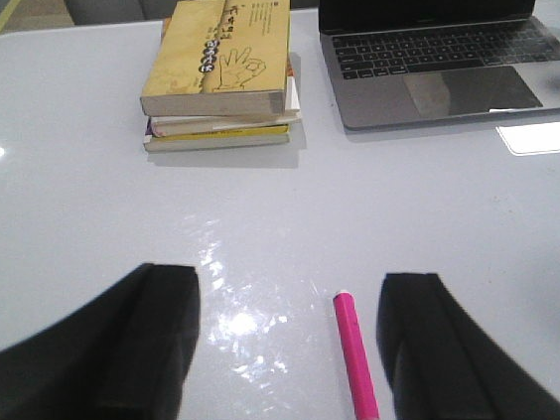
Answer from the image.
From where the camera sits, does the spot at pixel (134, 91) lie nearer than the spot at pixel (415, 139)? Write 1 for yes and 0 for no. Answer: 0
Work out how far the spot at pixel (38, 262) is from the camera's viewpoint. In inches, please. Just the number. Answer: 17
Is it the case that the spot at pixel (111, 418) lies farther from the camera than the spot at pixel (162, 164)? Write 1 for yes and 0 for no. Answer: 0
the camera and the spot at pixel (415, 223) less than 8 inches apart? Write 1 for yes and 0 for no. Answer: 0
